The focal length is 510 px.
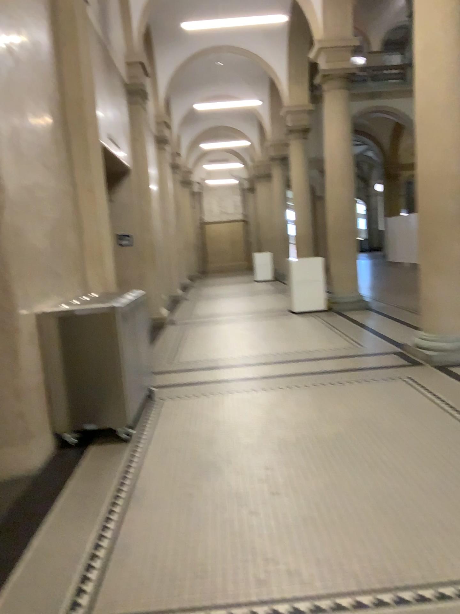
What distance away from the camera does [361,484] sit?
2.83 m

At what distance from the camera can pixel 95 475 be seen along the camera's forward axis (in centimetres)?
324

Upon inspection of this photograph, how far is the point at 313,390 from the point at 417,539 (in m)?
2.38

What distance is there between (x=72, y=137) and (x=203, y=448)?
314cm

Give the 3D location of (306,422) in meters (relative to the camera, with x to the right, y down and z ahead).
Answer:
(0.57, 0.88, 3.87)

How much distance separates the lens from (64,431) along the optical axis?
12.0 feet

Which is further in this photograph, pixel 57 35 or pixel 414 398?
pixel 57 35

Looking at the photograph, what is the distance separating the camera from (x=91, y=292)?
16.3 ft

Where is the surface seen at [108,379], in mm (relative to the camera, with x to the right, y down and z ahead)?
(-876, 524, 3645)

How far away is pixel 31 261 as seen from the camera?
361 cm

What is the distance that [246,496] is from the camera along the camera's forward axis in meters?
2.81

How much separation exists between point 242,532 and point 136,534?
0.52 meters

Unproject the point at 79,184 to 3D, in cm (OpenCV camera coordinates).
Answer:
(-145, -115, 489)

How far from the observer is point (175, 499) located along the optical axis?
2840 millimetres

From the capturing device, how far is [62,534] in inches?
101

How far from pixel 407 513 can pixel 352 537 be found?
13.7 inches

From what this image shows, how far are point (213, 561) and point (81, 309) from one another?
1.99 metres

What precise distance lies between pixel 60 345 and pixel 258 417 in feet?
5.29

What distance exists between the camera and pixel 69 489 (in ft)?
10.1
